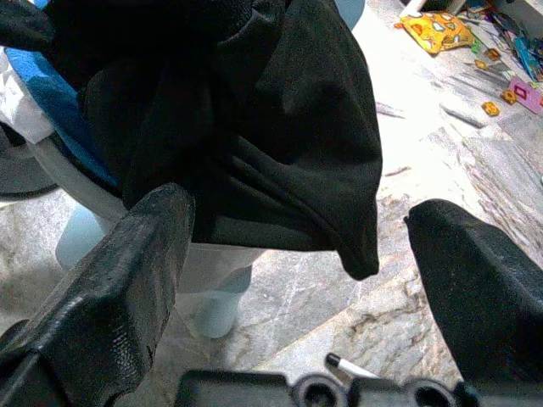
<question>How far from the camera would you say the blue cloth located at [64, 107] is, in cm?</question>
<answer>25.3 cm.</answer>
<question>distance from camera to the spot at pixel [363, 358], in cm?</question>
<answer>82.9 cm.</answer>
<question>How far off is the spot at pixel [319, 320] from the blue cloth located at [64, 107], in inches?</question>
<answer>29.3 in.</answer>
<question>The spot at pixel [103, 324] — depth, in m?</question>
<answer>0.058 m.</answer>
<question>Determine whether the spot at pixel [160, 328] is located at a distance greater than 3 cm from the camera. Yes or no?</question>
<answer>Yes.</answer>
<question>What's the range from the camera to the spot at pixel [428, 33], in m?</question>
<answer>1.618 m.</answer>
